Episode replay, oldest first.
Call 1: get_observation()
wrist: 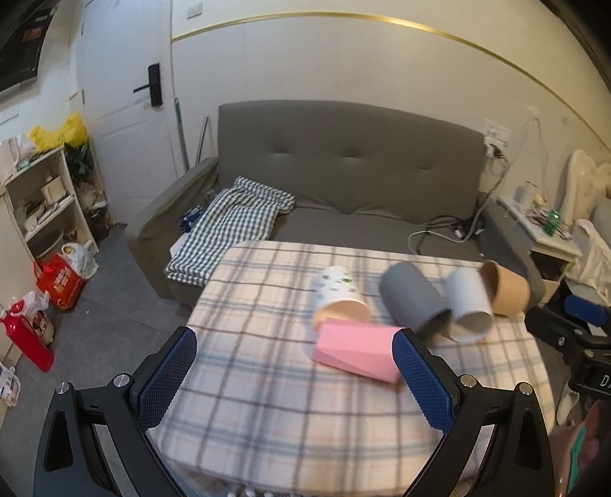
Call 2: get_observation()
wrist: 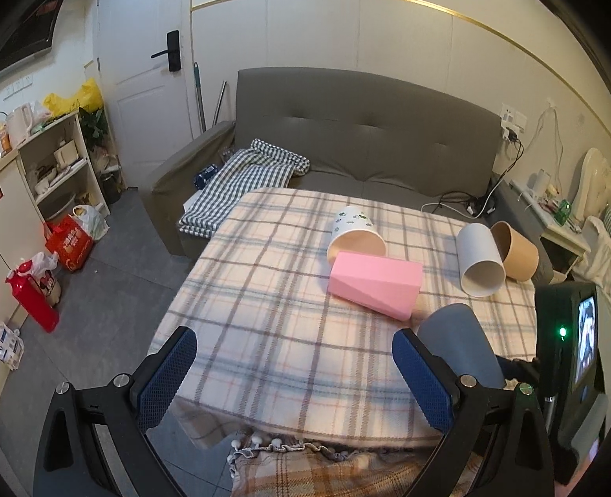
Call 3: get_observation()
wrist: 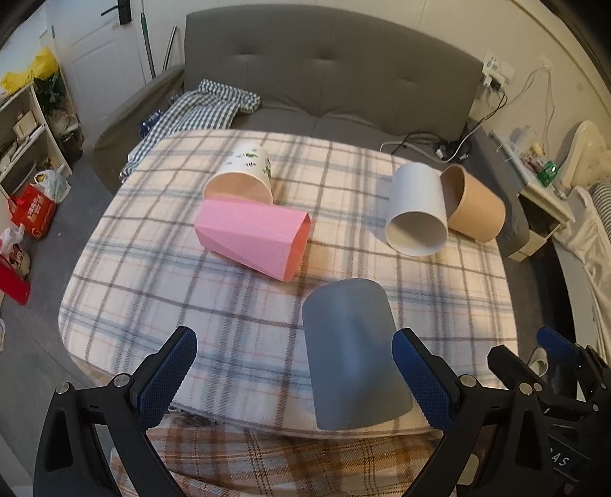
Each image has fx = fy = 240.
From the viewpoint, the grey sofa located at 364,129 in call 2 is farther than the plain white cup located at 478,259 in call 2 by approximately 0.592 meters.
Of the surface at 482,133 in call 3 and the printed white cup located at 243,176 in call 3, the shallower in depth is the printed white cup located at 243,176 in call 3.
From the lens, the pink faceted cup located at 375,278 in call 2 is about 0.235 meters away.
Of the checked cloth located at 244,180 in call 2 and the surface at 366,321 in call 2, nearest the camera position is the surface at 366,321 in call 2.
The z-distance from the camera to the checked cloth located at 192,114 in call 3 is 0.647 meters.
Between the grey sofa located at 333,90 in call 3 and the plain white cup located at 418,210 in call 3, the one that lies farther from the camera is the grey sofa.
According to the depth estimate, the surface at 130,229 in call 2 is 1.154 meters from the camera.
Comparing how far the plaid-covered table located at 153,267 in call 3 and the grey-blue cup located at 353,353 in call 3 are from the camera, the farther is the plaid-covered table.
